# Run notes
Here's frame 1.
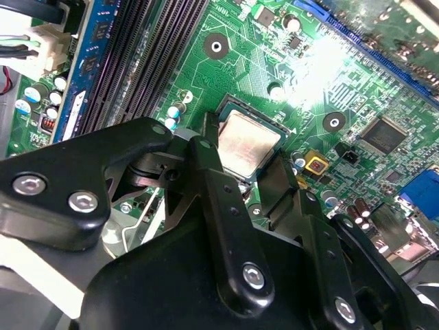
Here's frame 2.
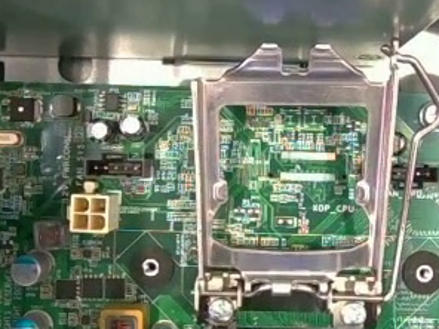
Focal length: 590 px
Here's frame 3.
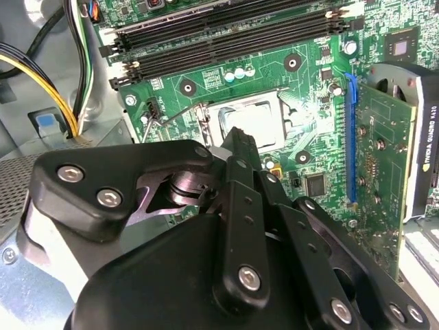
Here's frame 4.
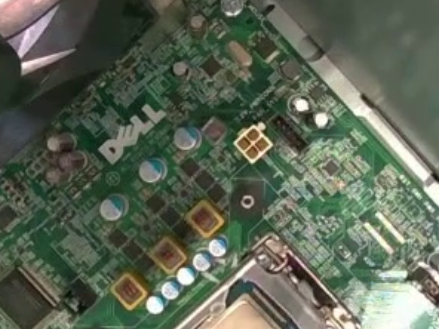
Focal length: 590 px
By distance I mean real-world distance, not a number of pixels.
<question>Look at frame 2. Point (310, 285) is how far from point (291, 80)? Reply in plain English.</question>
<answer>I get 0.056 metres.</answer>
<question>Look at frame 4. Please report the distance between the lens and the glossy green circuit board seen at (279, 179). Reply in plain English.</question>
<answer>Around 0.212 metres.</answer>
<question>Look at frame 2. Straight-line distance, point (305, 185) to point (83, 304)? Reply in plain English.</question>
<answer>Roughly 0.069 metres in a straight line.</answer>
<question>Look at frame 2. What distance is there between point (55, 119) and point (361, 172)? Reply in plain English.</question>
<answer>About 0.085 metres apart.</answer>
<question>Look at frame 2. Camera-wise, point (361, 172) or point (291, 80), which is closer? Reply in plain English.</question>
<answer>Point (291, 80), it seems.</answer>
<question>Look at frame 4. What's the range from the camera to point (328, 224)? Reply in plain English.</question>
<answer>That's 0.211 metres.</answer>
